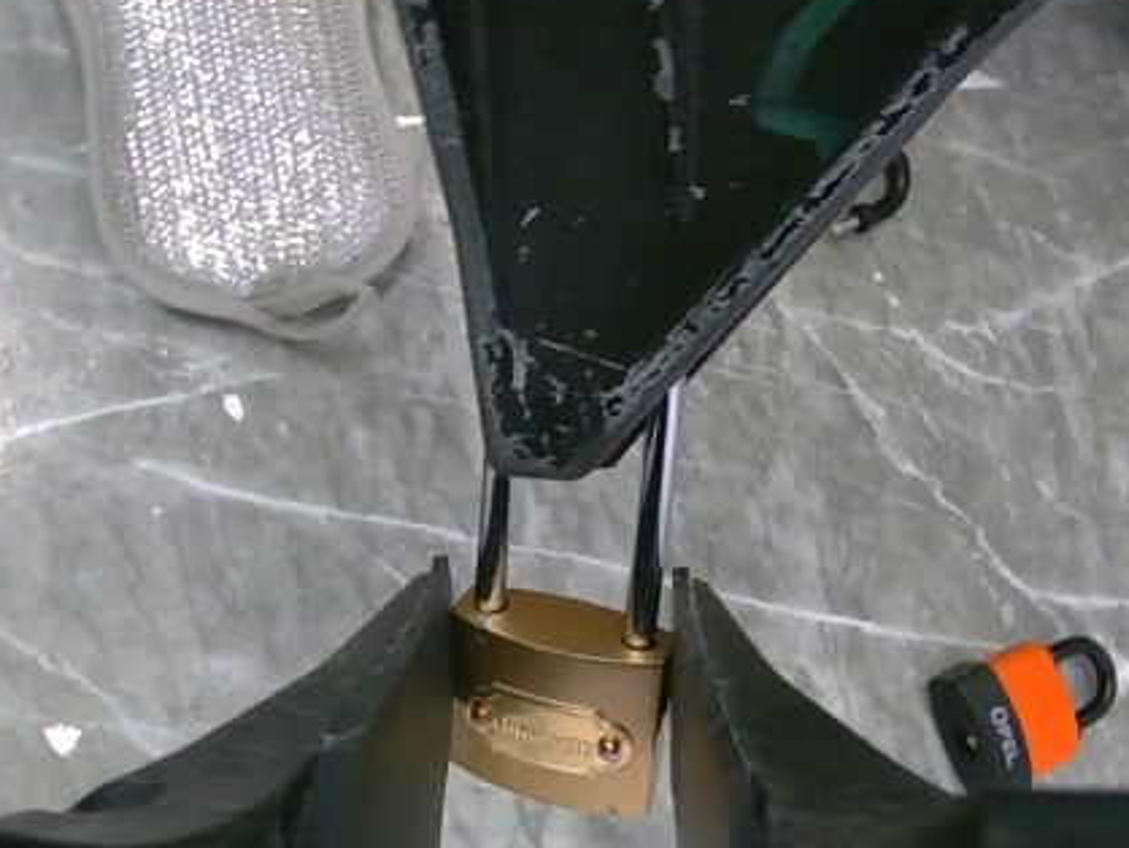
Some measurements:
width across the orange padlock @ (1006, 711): 4.3 centimetres
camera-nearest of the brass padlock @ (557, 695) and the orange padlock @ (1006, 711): the brass padlock
